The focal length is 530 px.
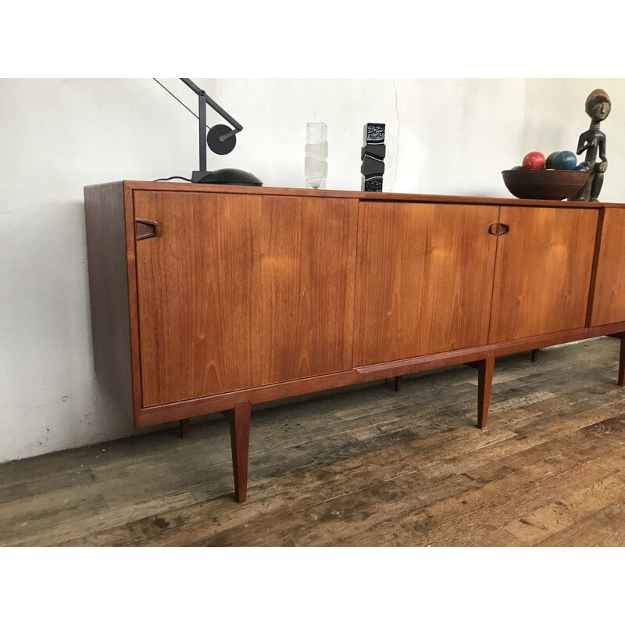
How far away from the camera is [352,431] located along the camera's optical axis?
6.36ft

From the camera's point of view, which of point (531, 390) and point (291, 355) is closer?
point (291, 355)

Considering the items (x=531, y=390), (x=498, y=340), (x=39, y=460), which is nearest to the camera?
(x=39, y=460)

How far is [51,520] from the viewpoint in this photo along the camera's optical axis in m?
1.36

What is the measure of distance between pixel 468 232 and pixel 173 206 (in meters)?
1.03

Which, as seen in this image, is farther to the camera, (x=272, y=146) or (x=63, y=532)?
(x=272, y=146)

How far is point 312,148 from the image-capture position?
1848mm

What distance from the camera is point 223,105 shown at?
1.87 meters

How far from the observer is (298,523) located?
1358 mm

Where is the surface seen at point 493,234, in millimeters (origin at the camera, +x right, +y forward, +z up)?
(641, 1864, 276)

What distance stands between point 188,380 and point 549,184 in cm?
162

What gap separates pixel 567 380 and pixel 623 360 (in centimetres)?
26

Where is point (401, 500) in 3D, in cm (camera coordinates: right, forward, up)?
(25, 148, -53)

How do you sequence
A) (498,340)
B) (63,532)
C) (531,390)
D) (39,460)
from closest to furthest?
(63,532) < (39,460) < (498,340) < (531,390)

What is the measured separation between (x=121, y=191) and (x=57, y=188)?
565 mm

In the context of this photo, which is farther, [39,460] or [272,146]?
[272,146]

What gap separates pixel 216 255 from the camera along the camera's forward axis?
1.31m

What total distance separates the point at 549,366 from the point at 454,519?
169 cm

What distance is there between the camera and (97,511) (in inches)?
55.3

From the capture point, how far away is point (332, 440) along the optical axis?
186 centimetres

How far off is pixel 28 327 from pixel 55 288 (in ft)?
0.48

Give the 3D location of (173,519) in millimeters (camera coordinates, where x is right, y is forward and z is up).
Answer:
(-362, 1372, -539)

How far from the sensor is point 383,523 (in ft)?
4.50
